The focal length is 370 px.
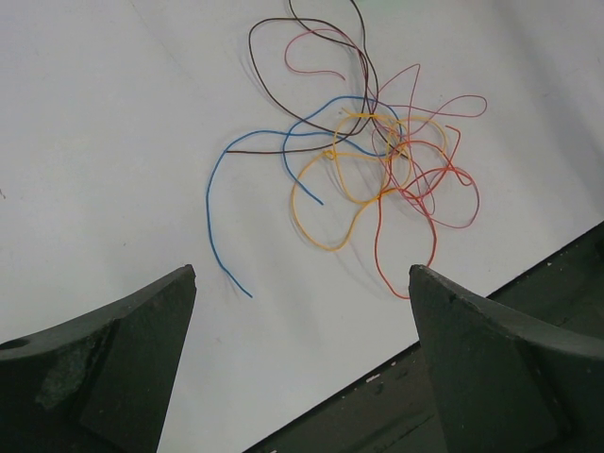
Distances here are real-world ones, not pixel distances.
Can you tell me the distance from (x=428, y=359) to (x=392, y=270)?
0.843ft

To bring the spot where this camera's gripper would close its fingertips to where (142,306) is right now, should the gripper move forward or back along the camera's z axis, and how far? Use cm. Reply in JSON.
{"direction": "back", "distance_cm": 4.8}

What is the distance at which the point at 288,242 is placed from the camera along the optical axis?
370 millimetres

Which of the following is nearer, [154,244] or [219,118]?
[154,244]

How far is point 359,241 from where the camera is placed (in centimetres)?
38.1

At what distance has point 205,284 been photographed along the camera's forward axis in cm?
35.0

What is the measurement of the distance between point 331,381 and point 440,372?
25.5 cm

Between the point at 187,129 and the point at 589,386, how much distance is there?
1.250 feet

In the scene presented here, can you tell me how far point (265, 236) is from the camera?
367 mm

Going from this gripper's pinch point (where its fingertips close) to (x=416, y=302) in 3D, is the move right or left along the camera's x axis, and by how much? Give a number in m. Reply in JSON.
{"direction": "right", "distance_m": 0.044}

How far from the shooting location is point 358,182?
39.3 centimetres

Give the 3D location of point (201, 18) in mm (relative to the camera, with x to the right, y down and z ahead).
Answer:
(-114, -232, 402)

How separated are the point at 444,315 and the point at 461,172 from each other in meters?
0.343

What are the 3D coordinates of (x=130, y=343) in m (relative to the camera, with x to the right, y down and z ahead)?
(-0.045, 0.030, 0.095)

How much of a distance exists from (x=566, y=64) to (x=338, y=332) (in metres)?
0.449

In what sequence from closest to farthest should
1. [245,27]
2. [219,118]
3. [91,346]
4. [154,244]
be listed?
[91,346] < [154,244] < [219,118] < [245,27]

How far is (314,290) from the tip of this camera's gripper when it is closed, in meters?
0.220

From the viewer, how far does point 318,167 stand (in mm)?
390

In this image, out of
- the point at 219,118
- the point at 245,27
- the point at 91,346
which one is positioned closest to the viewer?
the point at 91,346

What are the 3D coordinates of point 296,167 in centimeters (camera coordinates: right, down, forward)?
(-0.9, -6.5, 38.6)

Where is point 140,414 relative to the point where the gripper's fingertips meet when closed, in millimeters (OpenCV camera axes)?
(-43, 33, -49)

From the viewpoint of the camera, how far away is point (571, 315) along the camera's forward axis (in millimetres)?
398

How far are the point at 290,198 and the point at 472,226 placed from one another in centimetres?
20.3

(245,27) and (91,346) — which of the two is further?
(245,27)

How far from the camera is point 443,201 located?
405 mm

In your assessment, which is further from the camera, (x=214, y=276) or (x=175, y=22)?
(x=175, y=22)

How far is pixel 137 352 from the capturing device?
0.324 feet
